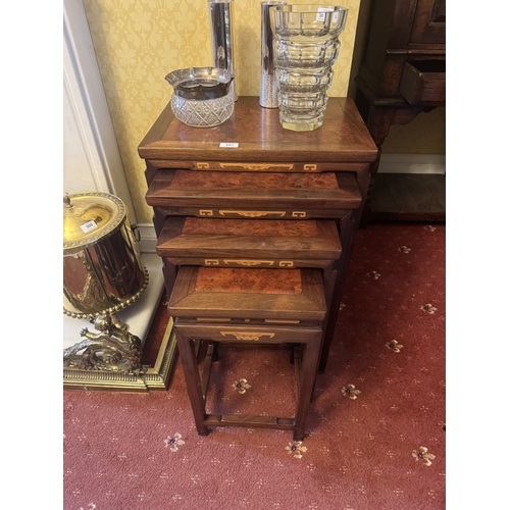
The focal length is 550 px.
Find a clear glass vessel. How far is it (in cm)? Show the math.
Location: (305, 60)
Edge pixels: (299, 131), (310, 5)
Size in the image = √((310 − 299)² + (131 − 5)²) = 126 px
Real size ≈ 25.1 cm
Depth = focal length × real size / size in the image = 550 × 25.1 / 126 = 109.6 cm
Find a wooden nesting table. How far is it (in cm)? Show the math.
Location: (259, 195)
Edge pixels: (147, 183), (361, 207)
Size in the image = √((361 − 147)² + (207 − 183)²) = 215 px
Real size ≈ 42.8 cm
Depth = focal length × real size / size in the image = 550 × 42.8 / 215 = 109.5 cm
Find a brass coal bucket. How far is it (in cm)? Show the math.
Location: (99, 256)
Edge pixels: (93, 193), (105, 313)
Size in the image = √((105 − 93)² + (313 − 193)²) = 121 px
Real size ≈ 30.6 cm
Depth = focal length × real size / size in the image = 550 × 30.6 / 121 = 139.1 cm
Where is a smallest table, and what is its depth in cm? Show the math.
Location: (244, 325)
Edge pixels: (183, 266), (311, 393)
Size in the image = √((311 − 183)² + (393 − 266)²) = 180 px
Real size ≈ 34.2 cm
Depth = focal length × real size / size in the image = 550 × 34.2 / 180 = 104.5 cm
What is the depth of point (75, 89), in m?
1.306
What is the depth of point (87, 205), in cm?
139.3
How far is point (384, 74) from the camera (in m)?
1.523
